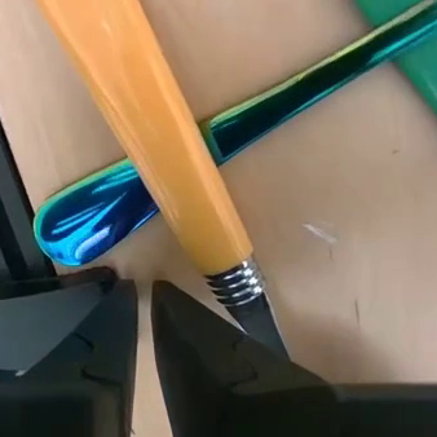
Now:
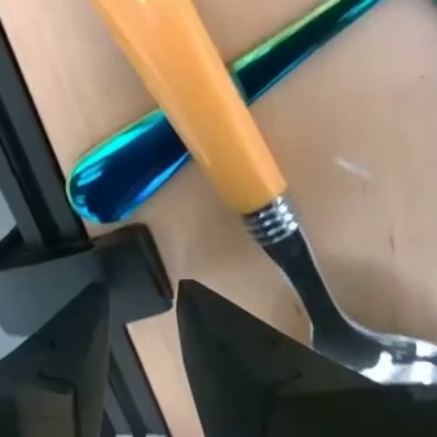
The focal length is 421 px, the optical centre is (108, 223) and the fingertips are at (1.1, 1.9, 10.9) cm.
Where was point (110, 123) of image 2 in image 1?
[82, 166]
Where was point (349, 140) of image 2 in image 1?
[319, 207]
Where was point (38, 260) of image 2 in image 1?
[5, 295]
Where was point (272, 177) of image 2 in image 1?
[239, 240]
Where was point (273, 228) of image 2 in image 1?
[238, 291]
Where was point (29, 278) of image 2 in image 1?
out of view
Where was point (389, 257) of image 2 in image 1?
[354, 322]
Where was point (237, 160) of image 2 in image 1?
[205, 220]
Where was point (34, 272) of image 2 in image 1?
[1, 306]
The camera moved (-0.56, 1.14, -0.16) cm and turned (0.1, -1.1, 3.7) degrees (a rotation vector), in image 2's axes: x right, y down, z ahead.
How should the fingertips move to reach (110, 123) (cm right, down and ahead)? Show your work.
Match in image 1: (82, 166)
Lens distortion: small
With the camera's turn undone = (82, 166) rotated by (-0.1, 1.1, -3.7) degrees = (87, 168)
Parallax in y = 168 - 123 = 45 px
Pixels from centre = 168 - 223 = -55 px
Depth = (focal length · move down - pixels from centre · move ahead) / parallax = (421 · 1.14 - (-55) · (-0.16)) / 45 = (479.94 - 8.8) / 45 = 471.14 / 45 = 10.5 cm
Right of the camera = (x - centre x) · depth / focal length = (110 - 108) · 10.5 / 421 = 0.0 cm
Down from the camera = (y - centre y) · depth / focal length = (123 - 223) · 10.5 / 421 = -2.5 cm
From the fingertips = (right, down, depth) - fingertips = (0.0, -2.5, 10.5) - (1.1, 1.9, 10.9) = (-1.1, -4.4, -0.4) cm
Would closing now pinch that exact spot? no
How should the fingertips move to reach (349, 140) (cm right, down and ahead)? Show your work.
Match in image 1: (319, 207)
Lens distortion: small
With the camera's turn undone = (319, 207) rotated by (-0.1, 1.1, -3.7) degrees = (328, 194)
Parallax in y = 194 - 140 = 54 px
Pixels from centre = 194 - 223 = -29 px
Depth = (focal length · move down - pixels from centre · move ahead) / parallax = (421 · 1.14 - (-29) · (-0.16)) / 54 = (479.94 - 4.64) / 54 = 475.3 / 54 = 8.8 cm
Right of the camera = (x - centre x) · depth / focal length = (349 - 108) · 8.8 / 421 = 5.0 cm
Down from the camera = (y - centre y) · depth / focal length = (140 - 223) · 8.8 / 421 = -1.7 cm
From the fingertips = (right, down, depth) - fingertips = (5.0, -1.7, 8.8) - (1.1, 1.9, 10.9) = (3.9, -3.6, -2.1) cm
Would closing now pinch that exact spot? no
